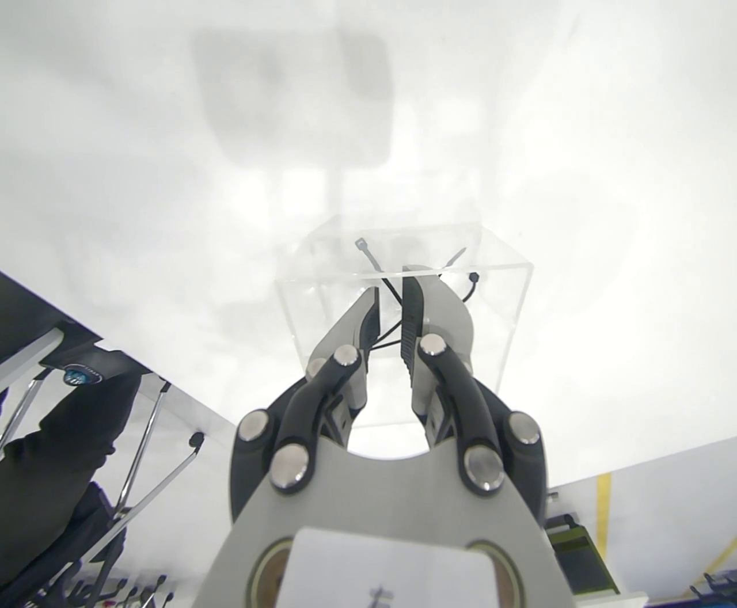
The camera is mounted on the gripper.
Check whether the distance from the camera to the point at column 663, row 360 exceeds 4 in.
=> Yes
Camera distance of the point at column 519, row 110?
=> 10 cm
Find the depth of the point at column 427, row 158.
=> 11 cm
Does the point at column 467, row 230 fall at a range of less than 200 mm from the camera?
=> Yes
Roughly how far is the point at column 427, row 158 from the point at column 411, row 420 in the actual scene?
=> 20 cm
